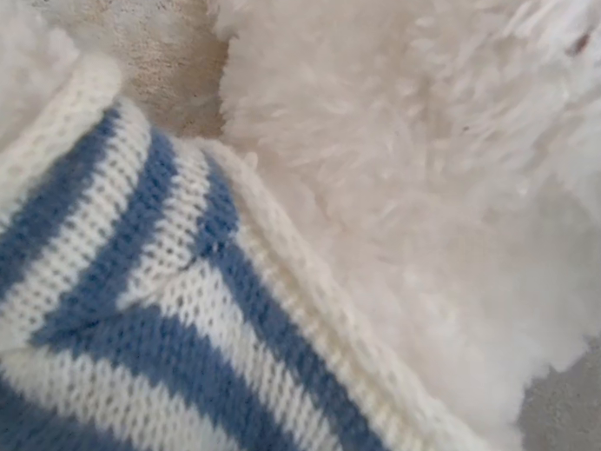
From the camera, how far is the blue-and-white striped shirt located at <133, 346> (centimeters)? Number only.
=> 8.6
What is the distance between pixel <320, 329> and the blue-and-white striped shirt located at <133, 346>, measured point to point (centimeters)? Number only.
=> 2.9
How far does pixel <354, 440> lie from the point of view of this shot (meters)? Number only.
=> 0.094
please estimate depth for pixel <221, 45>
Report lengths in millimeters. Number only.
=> 180
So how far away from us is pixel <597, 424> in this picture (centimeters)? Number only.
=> 23.3
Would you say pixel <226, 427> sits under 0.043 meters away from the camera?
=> No
